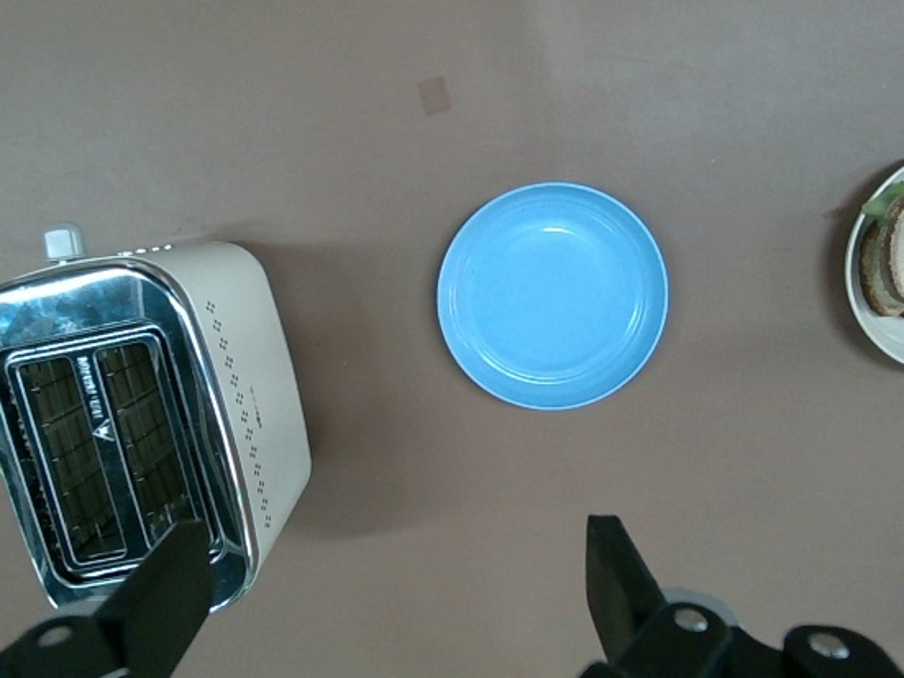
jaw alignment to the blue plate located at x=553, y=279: 11 cm right and 4 cm up
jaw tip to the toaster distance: 31 cm
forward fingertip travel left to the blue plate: 40 cm
